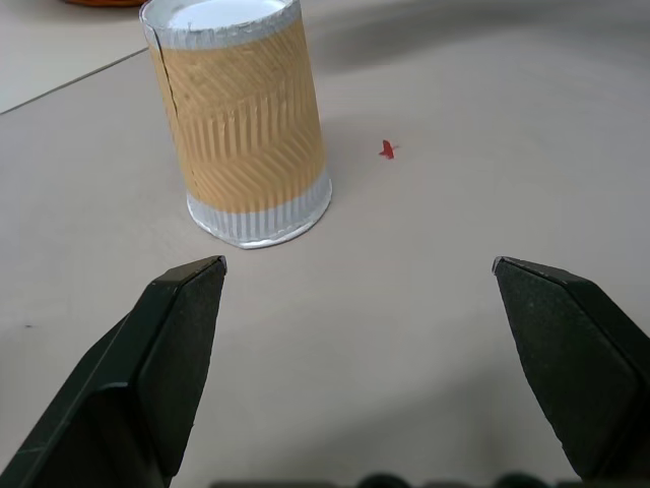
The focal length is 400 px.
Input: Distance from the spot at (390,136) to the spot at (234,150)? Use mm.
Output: 102 mm
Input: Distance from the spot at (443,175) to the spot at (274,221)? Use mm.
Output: 86 mm
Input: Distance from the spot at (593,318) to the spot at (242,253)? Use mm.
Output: 130 mm
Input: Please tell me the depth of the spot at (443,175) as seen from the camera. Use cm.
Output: 19.5 cm
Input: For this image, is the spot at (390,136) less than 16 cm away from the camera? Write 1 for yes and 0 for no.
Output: 0
